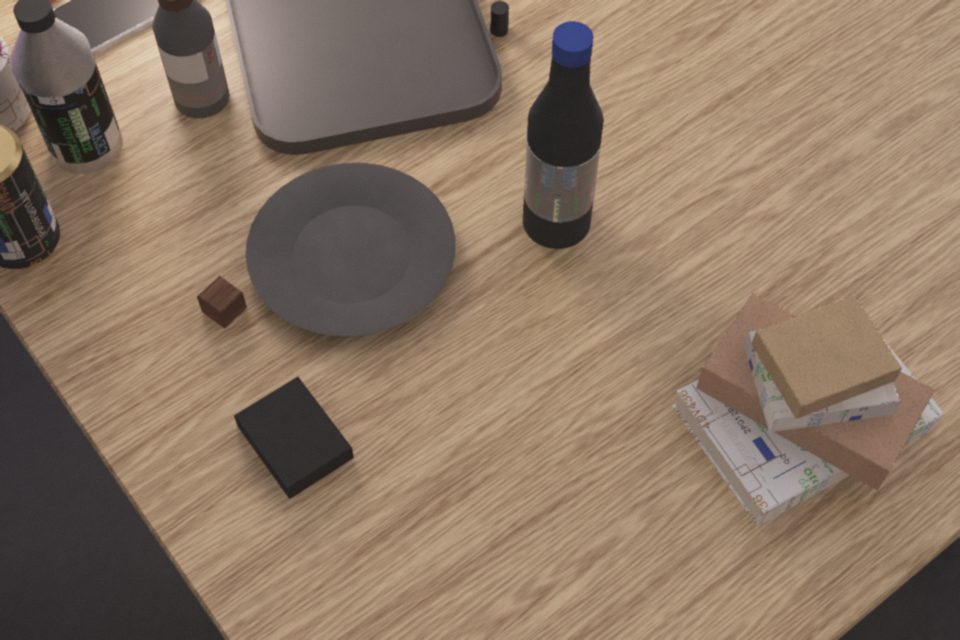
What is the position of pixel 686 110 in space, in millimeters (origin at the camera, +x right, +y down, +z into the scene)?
(191, -194, 1231)

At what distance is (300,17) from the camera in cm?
128.6

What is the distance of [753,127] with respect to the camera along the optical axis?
122.1cm

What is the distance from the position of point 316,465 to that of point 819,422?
0.381 meters

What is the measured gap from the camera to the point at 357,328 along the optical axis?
1.092m

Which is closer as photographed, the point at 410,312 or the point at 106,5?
the point at 410,312

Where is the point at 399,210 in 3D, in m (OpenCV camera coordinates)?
(-0.070, -0.096, 1.162)

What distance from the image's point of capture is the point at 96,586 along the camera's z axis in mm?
1930

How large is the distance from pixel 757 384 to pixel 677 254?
0.597ft

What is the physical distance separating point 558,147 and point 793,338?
0.231m

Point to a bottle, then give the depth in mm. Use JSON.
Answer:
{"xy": [64, 90], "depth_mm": 1100}

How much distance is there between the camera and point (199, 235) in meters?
1.157

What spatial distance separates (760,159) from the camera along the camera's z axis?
1202 mm

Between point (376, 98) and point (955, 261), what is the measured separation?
1.757ft

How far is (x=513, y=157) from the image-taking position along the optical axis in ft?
3.945

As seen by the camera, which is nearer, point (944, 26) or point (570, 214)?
point (570, 214)

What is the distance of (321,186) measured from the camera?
3.839 feet

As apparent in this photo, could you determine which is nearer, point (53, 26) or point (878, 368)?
point (878, 368)
